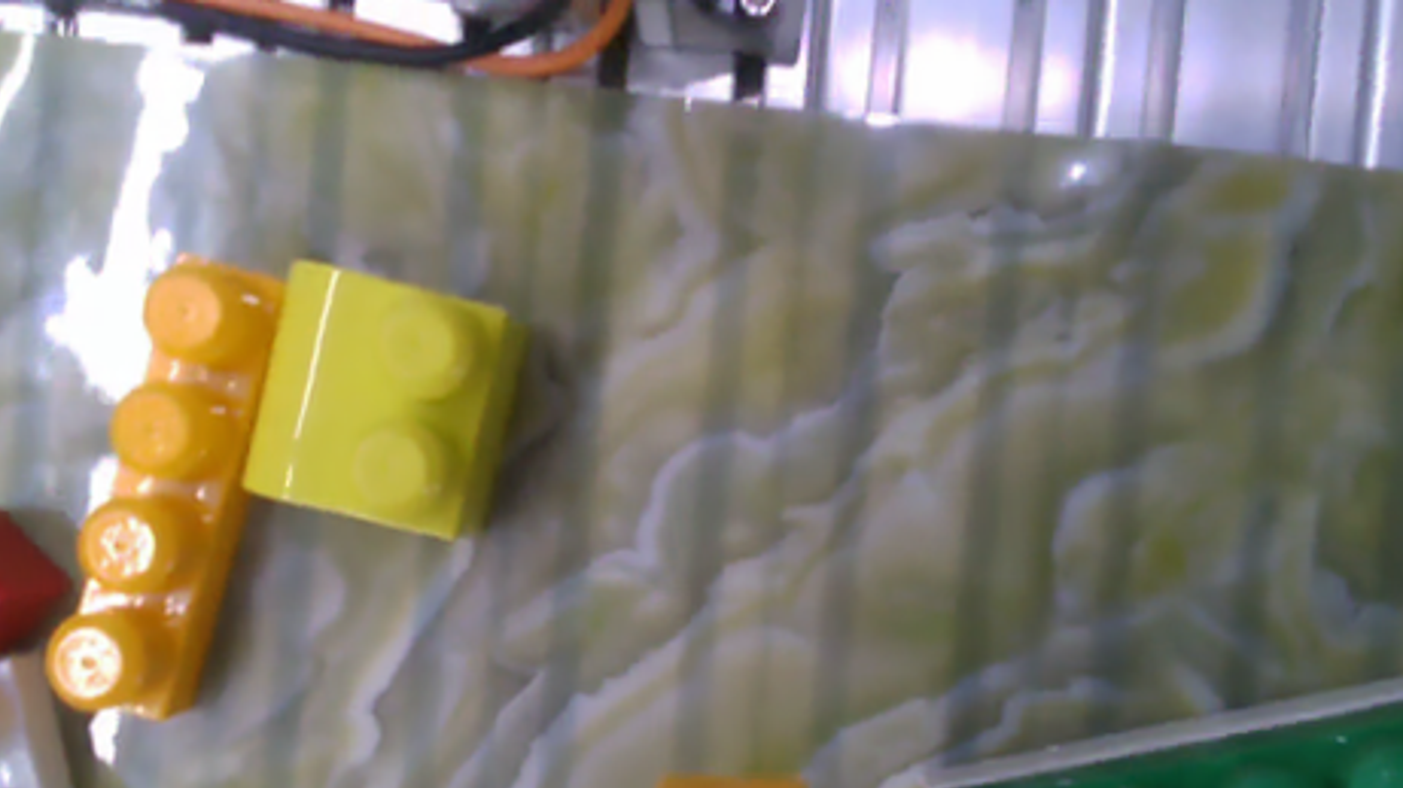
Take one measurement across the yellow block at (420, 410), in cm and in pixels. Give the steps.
Physical span ≈ 6.3 cm
Opposite edges: (273, 376), (504, 430)
Span in pixels = √((504 − 273)² + (430 − 376)²) = 237 px
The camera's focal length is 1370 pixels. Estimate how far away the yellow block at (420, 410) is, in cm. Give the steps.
Distance from the camera = focal length × physical span ÷ span in pixels = 1370 × 6.3 ÷ 237 = 36.4 cm
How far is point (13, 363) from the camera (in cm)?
40.1
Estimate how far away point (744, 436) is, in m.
0.404
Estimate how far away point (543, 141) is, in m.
0.400
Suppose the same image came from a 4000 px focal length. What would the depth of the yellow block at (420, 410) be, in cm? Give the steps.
Distance from the camera = focal length × physical span ÷ span in pixels = 4000 × 6.3 ÷ 237 = 106.3 cm
